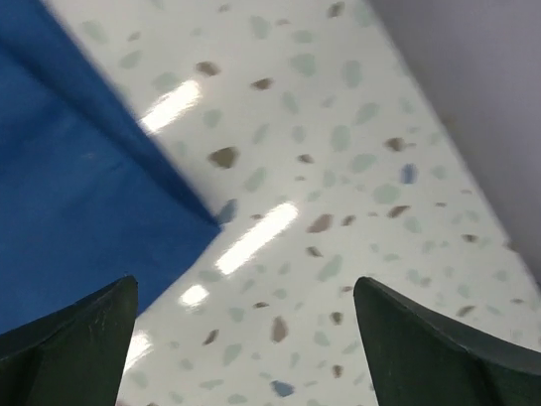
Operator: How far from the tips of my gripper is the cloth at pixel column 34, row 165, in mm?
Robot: about 173 mm
